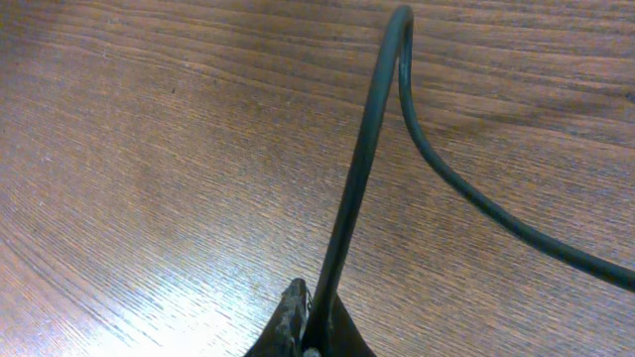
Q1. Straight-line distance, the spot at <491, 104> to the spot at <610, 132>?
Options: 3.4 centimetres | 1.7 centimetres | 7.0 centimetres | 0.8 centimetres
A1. 3.4 centimetres

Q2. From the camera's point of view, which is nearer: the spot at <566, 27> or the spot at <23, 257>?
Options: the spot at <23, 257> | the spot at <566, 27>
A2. the spot at <566, 27>

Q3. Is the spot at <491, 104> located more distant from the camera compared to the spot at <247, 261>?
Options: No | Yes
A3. No

